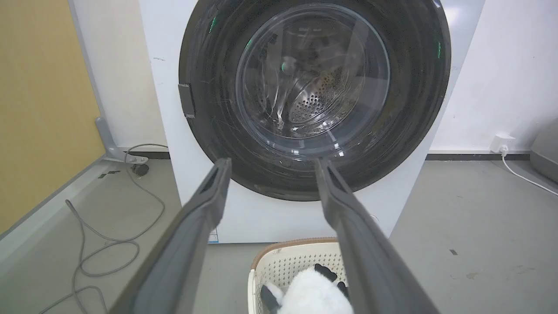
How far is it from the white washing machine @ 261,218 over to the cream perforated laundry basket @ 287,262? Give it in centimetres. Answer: Approximately 13.3 cm
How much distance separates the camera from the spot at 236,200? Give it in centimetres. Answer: Approximately 56.1 cm
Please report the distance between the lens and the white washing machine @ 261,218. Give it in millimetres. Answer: Approximately 599 mm
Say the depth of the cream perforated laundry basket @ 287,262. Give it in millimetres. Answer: Approximately 526 mm
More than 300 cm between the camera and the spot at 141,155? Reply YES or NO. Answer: NO
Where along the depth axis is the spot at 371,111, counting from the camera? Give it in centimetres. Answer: Approximately 47.4 cm
